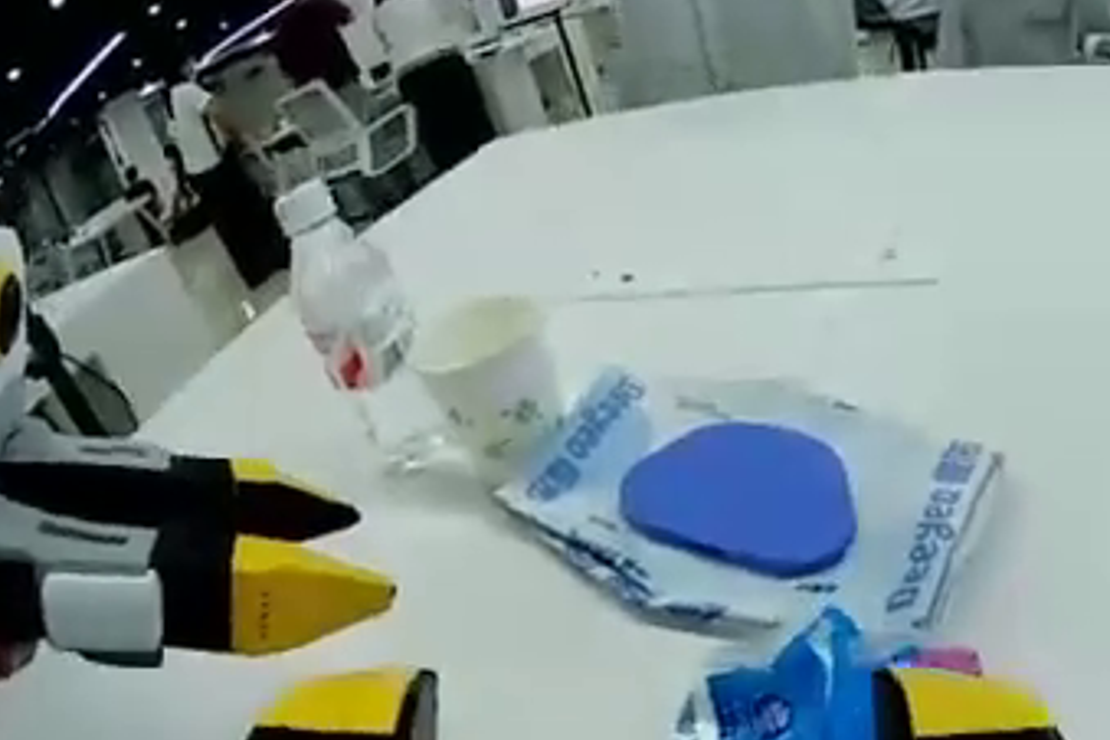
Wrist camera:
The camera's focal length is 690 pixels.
Does the paper cup located at (486, 361) measure wider than 3 centimeters?

Yes

Considering the location of the paper cup located at (486, 361), what displacement along the camera's left/right, up/down and forward/back would the bottle located at (355, 312) need to reach it?

Right by 8.4 centimeters, down by 2.7 centimeters, back by 3.3 centimeters

